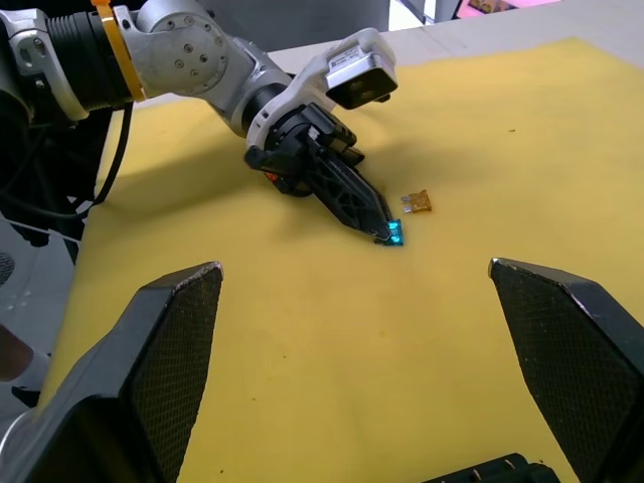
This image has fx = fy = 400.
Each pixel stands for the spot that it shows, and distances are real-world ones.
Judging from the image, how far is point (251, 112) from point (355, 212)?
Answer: Around 11.4 cm.
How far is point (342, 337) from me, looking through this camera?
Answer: Its depth is about 22.2 cm.
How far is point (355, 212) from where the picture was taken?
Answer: I'd say 26.8 cm.
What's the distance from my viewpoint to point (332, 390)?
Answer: It's roughly 20.1 cm from the lens.
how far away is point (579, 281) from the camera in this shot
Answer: Around 7.5 cm.
